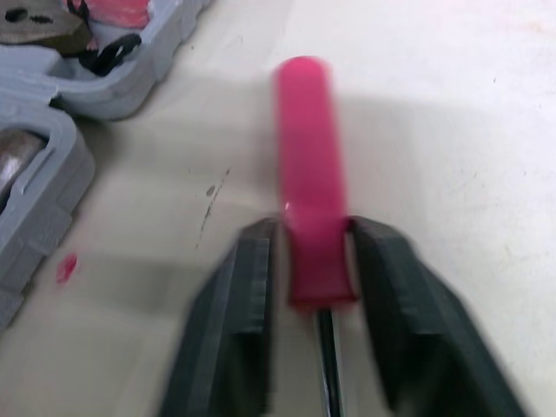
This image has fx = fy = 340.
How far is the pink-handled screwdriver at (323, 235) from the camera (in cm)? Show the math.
Physical size ~ 1.6 cm
Edge pixels: (289, 239), (344, 234)
Size in pixels = sqrt((344 - 289)**2 + (239 - 234)**2) = 55 px
Depth = focal length * physical size / size in pixels = 340 * 1.6 / 55 = 9.9 cm
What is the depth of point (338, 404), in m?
0.08
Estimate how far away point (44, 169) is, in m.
0.10
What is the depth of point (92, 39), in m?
0.14
